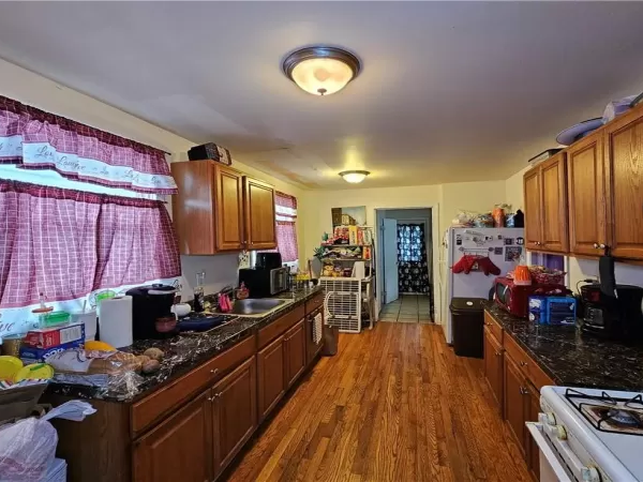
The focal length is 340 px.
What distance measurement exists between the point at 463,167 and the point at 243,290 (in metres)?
2.87

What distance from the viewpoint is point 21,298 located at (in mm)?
1634

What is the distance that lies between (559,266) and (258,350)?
2925 millimetres

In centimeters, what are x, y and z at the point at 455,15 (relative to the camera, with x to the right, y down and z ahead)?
(51, -86, 129)

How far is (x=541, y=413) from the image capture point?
1.40 metres

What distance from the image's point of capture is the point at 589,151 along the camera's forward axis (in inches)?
74.3

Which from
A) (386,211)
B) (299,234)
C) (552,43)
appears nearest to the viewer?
(552,43)

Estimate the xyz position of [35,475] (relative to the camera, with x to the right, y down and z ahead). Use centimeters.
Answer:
(-94, 77, 115)

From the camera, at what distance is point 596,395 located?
1.28m

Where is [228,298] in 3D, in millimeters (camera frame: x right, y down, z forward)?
(-823, 511, 3080)

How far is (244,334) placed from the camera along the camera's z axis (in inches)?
86.1

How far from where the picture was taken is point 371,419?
8.71 ft

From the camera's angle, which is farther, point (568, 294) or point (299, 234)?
point (299, 234)

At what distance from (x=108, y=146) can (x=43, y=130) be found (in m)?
0.40

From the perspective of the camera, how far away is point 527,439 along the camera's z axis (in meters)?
1.85

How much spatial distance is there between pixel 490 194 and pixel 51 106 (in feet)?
16.3

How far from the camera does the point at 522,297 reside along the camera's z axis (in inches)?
95.9

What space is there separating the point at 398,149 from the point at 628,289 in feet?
6.55

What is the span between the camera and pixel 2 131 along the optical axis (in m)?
1.60

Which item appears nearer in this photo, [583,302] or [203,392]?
[203,392]

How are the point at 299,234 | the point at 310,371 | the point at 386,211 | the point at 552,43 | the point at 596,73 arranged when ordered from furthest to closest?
the point at 386,211 > the point at 299,234 > the point at 310,371 > the point at 596,73 > the point at 552,43

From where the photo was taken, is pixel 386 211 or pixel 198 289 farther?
pixel 386 211

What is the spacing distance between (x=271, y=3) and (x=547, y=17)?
1.05 metres
